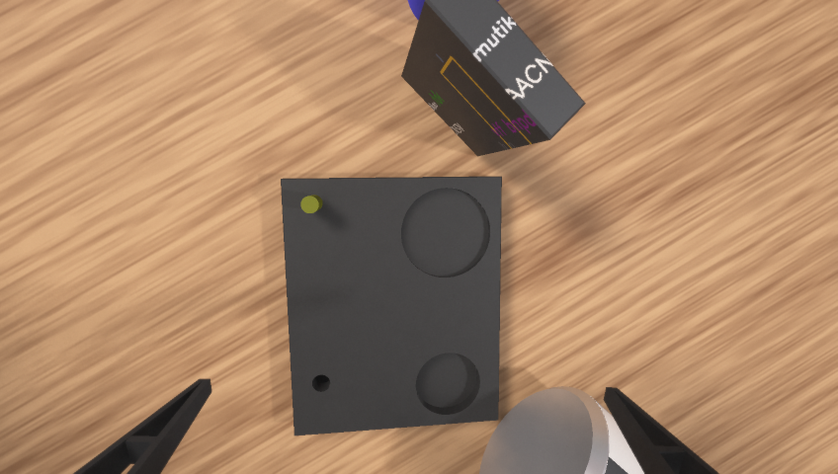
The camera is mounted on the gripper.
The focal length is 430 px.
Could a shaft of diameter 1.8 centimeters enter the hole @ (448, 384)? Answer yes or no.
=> yes
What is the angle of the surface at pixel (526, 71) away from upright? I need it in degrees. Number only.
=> 90
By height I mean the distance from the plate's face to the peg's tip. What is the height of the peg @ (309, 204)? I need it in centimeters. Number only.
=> 1.6
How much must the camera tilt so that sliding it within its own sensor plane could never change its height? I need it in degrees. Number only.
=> 10
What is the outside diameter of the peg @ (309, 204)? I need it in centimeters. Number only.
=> 0.7
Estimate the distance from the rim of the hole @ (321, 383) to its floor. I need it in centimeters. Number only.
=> 0.9
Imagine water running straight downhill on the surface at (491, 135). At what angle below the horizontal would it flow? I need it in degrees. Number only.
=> 90
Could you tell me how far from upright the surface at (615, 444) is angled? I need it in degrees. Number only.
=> 37
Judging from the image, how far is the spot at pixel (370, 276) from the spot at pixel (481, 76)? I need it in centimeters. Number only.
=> 10.5
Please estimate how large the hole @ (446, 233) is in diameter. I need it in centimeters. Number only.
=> 4.2
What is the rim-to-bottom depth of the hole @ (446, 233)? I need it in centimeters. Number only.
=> 0.3
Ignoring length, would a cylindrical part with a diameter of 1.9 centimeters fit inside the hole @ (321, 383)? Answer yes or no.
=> no
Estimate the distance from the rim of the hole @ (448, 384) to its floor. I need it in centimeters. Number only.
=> 0.7
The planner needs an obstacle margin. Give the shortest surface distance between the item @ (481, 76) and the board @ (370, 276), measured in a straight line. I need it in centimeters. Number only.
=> 1.0
